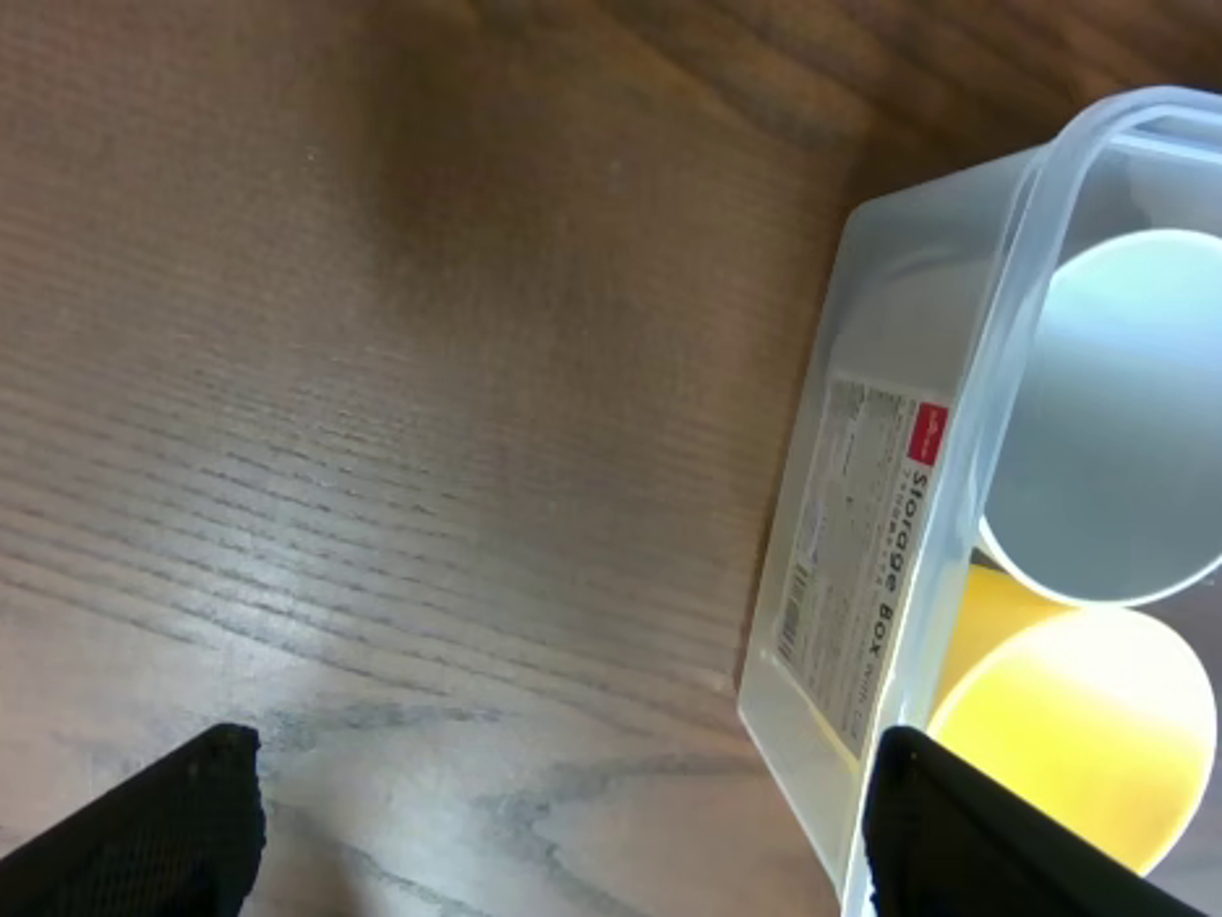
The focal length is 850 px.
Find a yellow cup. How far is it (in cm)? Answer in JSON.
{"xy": [1077, 709], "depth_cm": 20.0}
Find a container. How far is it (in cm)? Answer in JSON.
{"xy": [1176, 158], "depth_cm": 15.4}
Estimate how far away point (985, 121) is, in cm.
24.2
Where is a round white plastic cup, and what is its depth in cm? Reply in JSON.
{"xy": [1147, 453], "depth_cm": 20.2}
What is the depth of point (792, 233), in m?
0.240
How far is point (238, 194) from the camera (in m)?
0.214
